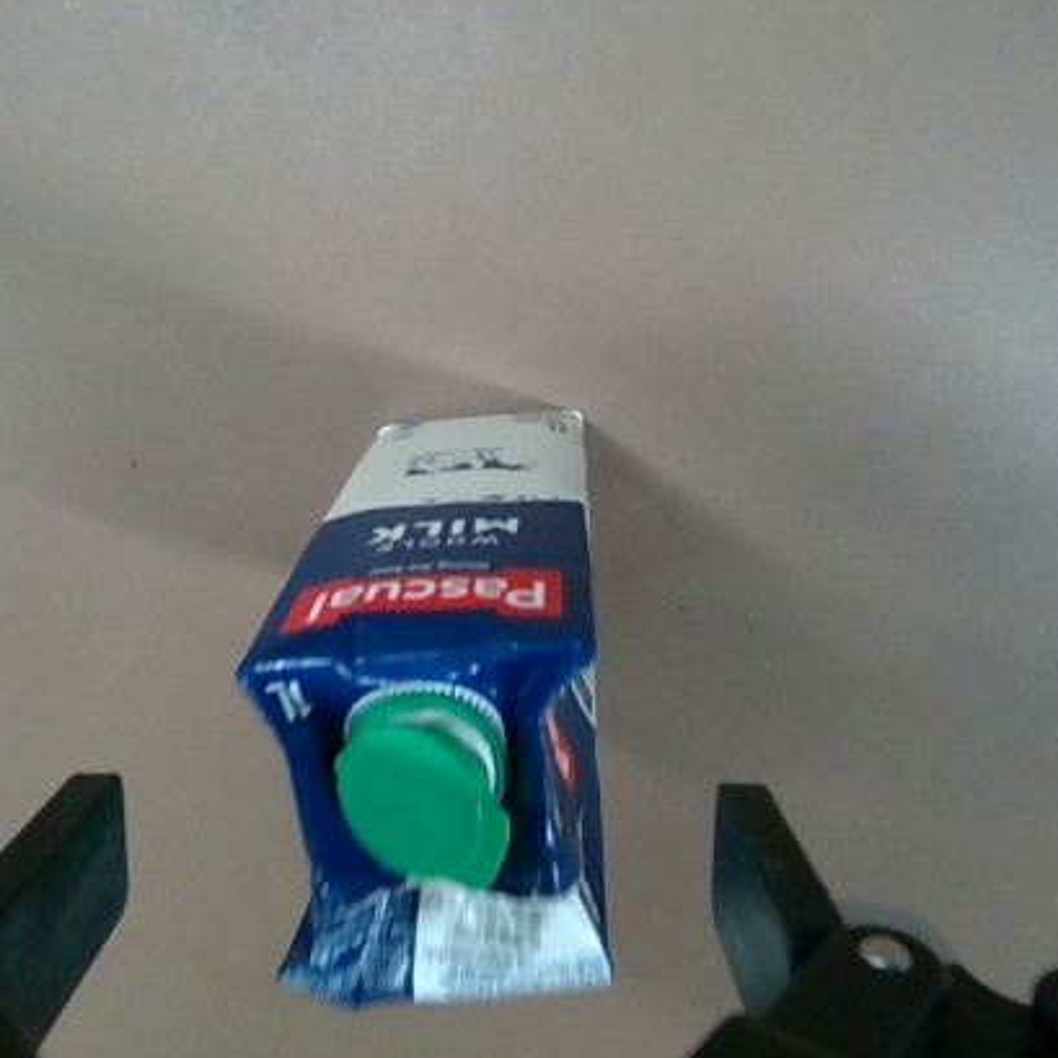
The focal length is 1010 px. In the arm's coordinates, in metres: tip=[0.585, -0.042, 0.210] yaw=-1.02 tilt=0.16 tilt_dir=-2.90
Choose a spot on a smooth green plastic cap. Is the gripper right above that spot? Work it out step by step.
Smooth green plastic cap: at (417, 785)
Going straight down, the gripper lands at: (428, 800)
Offset right in the image ≈ -0.002 m
Offset up in the image ≈ 0.002 m
Image right, in the arm's axes = (cos(yaw), sin(yaw)) = (cos(-1.02), sin(-1.02)) = (0.523, -0.852)
Image up, in the arm's axes = (-sin(yaw), cos(yaw)) = (0.852, 0.523)
Move = offset right × image right + offset up × image up = -0.002 × (0.523, -0.852) + 0.002 × (0.852, 0.523) = (0.001, 0.003) m
New position = tip + move = (0.585, -0.042) + (0.001, 0.003) = (0.586, -0.039) m
Distance to move = √(0.001² + 0.003²) = 0.003 m
Lined up (within 0.02 m)? 0.003 < 0.02, so yes
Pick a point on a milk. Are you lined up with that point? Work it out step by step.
Milk: at (451, 707)
Going straight down, the gripper lands at: (428, 800)
Offset right in the image ≈ 0.004 m
Offset up in the image ≈ 0.013 m
Image right, in the arm's axes = (cos(yaw), sin(yaw)) = (cos(-1.02), sin(-1.02)) = (0.523, -0.852)
Image up, in the arm's axes = (-sin(yaw), cos(yaw)) = (0.852, 0.523)
Move = offset right × image right + offset up × image up = 0.004 × (0.523, -0.852) + 0.013 × (0.852, 0.523) = (0.013, 0.003) m
New position = tip + move = (0.585, -0.042) + (0.013, 0.003) = (0.598, -0.039) m
Distance to move = √(0.013² + 0.003²) = 0.013 m
Lined up (within 0.02 m)? 0.013 < 0.02, so yes
